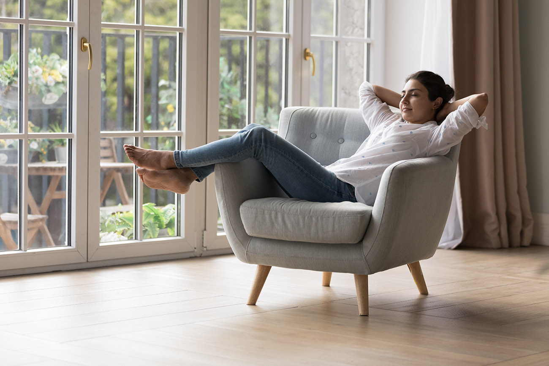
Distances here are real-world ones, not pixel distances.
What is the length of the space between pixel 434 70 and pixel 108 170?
2.33 m

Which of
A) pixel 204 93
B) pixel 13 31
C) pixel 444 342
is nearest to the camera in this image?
pixel 444 342

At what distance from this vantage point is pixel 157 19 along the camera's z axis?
6.65 meters

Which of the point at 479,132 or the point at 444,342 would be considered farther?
the point at 479,132

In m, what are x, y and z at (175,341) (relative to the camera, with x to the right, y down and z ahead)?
(-0.30, 0.47, 3.92)

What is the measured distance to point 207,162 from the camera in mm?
4768

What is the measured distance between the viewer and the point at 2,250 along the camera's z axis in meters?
5.89

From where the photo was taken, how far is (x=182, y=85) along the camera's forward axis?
22.4ft

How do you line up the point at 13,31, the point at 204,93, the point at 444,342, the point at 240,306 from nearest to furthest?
the point at 444,342, the point at 240,306, the point at 13,31, the point at 204,93

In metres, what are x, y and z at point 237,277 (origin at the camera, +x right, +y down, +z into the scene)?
(-0.17, 0.43, 5.90)

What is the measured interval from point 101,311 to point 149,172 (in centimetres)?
57

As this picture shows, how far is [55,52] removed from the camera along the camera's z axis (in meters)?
6.08

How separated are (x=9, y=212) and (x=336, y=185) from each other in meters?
1.69

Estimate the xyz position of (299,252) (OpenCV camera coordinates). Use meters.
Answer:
(0.09, 0.25, 4.64)

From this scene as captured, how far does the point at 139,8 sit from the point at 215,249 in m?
1.43

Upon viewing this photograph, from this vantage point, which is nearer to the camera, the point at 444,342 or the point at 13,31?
the point at 444,342

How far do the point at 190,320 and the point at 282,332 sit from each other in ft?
1.28

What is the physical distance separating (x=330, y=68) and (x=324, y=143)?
254cm

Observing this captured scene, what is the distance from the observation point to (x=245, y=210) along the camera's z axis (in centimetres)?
475

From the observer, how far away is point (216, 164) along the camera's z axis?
480 cm

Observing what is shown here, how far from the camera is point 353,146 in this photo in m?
5.48

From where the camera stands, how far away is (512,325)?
4434 mm
